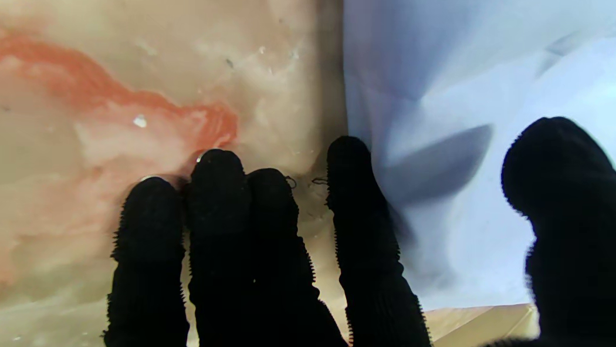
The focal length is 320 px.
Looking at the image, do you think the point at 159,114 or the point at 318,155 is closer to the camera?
the point at 159,114

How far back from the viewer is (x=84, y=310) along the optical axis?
0.385 ft

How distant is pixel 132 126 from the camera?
0.091 m

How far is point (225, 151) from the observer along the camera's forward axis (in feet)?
0.349

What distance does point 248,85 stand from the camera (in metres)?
0.100

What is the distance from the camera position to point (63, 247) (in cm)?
10.0

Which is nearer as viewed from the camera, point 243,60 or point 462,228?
point 243,60

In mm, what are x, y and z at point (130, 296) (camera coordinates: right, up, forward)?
(-48, -33, 83)

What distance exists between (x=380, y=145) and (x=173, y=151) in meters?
0.066

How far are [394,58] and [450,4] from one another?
0.064 feet

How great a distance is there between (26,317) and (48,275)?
0.021 metres

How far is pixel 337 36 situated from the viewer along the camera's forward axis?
0.346 feet

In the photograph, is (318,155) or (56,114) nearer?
(56,114)

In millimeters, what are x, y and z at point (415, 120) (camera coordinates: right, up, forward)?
(34, 17, 103)

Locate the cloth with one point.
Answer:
(508, 64)

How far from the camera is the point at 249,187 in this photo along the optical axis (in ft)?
0.354

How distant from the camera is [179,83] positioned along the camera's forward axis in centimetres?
9.1

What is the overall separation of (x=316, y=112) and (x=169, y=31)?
0.054 meters
